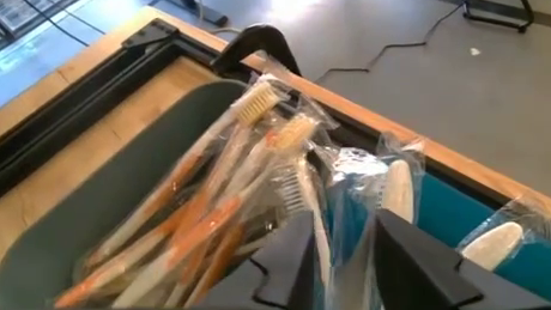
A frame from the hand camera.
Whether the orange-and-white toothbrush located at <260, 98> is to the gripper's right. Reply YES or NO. NO
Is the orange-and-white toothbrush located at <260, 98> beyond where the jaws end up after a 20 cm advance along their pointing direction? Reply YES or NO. NO
